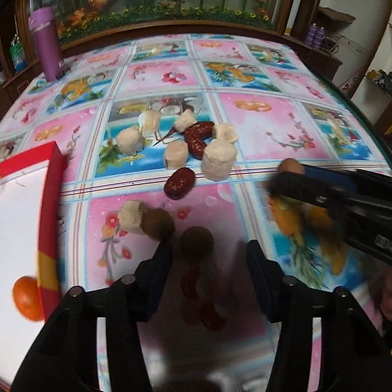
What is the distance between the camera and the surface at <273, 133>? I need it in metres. Roughly 0.19 metres
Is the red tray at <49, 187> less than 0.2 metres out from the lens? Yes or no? Yes
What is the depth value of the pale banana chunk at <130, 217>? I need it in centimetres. Roughly 12 centimetres
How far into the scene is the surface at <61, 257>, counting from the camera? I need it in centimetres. Roughly 11 centimetres
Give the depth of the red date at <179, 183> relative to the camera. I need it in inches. Roughly 5 inches
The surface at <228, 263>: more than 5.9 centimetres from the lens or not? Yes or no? Yes
